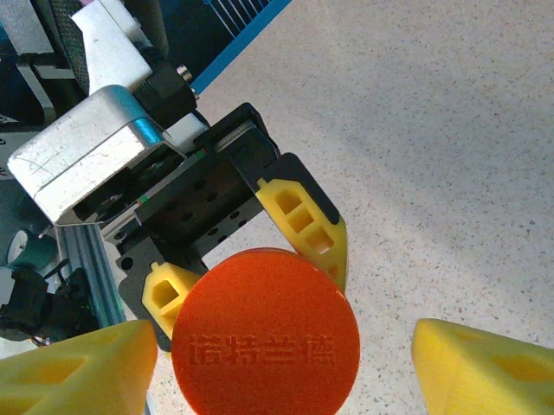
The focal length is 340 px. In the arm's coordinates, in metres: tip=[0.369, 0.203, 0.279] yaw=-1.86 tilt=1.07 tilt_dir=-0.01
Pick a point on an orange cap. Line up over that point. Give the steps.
Orange cap: at (266, 343)
Going straight down, the gripper lands at: (283, 336)
Offset right in the picture: about 0.000 m
Offset up in the picture: about -0.003 m
Picture right, in the arm's axes = (cos(yaw), sin(yaw)) = (cos(-1.86), sin(-1.86)) = (-0.285, -0.958)
Picture up, in the arm's axes = (-sin(yaw), cos(yaw)) = (0.958, -0.285)
Move = offset right * picture right + offset up * picture up = 0.000 * (-0.285, -0.958) + (-0.003) * (0.958, -0.285) = (-0.003, 0.001) m
Target = tip + move = (0.369, 0.203) + (-0.003, 0.001) = (0.366, 0.204) m
Distance to move = sqrt((-0.003)^2 + 0.001^2) = 0.003 m
Lined up before moving (within 0.02 m)? 0.003 < 0.02, so yes
